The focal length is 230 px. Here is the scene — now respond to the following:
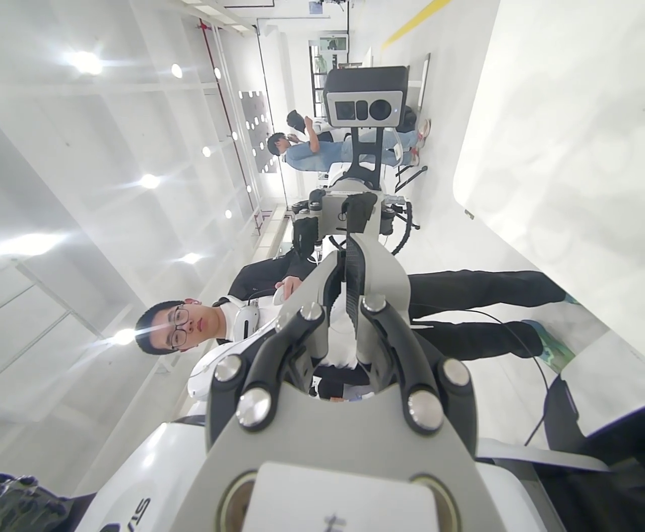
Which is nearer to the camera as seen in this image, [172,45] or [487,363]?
[487,363]

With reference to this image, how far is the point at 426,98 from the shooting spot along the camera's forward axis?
2267 mm

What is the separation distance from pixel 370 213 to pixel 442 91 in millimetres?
2381

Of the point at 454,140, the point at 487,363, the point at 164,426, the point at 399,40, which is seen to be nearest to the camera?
the point at 164,426

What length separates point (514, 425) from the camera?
1216 mm

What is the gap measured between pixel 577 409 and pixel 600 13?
2.606 feet

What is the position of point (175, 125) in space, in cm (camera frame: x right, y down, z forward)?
(-327.5, -242.6, 441.1)

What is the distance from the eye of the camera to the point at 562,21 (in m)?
0.271

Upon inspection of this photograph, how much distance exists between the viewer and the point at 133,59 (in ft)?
12.280

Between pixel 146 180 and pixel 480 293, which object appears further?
pixel 146 180

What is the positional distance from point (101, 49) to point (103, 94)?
682 millimetres

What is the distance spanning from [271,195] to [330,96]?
740.5cm

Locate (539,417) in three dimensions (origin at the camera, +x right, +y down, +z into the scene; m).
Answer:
(0.930, 0.794, 1.058)

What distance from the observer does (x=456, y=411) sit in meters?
0.061

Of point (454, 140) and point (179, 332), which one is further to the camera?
point (454, 140)

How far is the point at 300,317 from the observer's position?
86mm

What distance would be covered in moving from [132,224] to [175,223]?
739mm

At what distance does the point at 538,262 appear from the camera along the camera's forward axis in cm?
31.1

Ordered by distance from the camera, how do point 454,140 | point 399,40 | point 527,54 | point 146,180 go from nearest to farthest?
point 527,54
point 454,140
point 399,40
point 146,180

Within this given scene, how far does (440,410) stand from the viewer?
5.7 centimetres

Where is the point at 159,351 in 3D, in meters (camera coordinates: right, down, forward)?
(-0.562, 0.317, 0.694)

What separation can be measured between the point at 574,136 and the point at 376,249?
32.8 centimetres

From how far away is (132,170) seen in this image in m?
3.691
